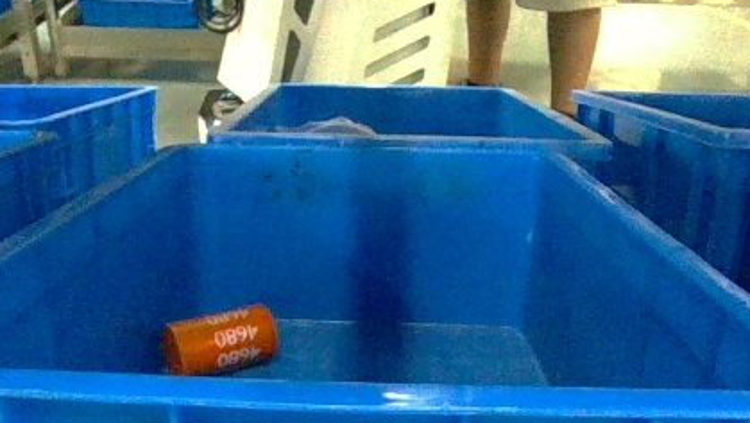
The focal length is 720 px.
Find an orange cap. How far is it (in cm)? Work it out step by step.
Position in the image: (221, 339)
Endpoints: (163, 355), (277, 331)
Apparent size = √((277 − 163)² + (355 − 331)²) = 116 px
Physical size ≈ 8.8 cm
Depth = focal length × physical size / apparent size = 720 × 8.8 / 116 = 54.6 cm
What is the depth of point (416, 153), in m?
0.59
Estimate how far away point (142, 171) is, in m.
0.51
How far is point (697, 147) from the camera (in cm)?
67.7
